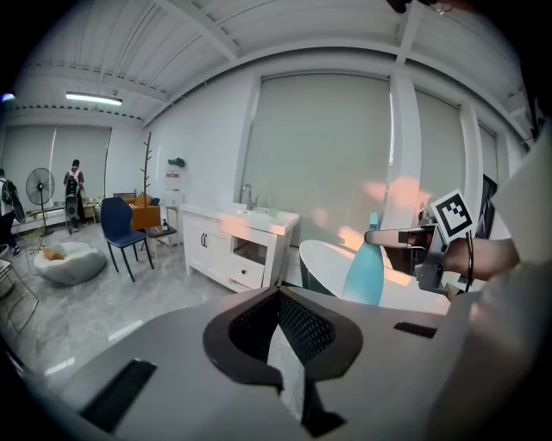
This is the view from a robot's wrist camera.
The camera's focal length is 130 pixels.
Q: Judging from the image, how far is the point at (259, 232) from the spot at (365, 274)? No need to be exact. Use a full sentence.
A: As the crow flies, the point at (259, 232) to the spot at (365, 274) is 675 millimetres.
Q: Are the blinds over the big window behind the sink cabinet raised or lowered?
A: The blinds are lowered.
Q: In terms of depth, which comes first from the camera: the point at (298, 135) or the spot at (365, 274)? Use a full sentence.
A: Between the point at (298, 135) and the spot at (365, 274), the one more in the foreground is the spot at (365, 274).
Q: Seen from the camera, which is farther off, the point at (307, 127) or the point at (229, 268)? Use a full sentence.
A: Depth comparison of the point at (307, 127) and the point at (229, 268): the farther is the point at (307, 127).
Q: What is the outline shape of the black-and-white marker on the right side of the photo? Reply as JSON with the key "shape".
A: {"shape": "square"}
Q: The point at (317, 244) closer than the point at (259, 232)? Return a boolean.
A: False
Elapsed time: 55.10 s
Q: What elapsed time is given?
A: The elapsed time is 55.10 s.
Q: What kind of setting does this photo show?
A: A large indoor room
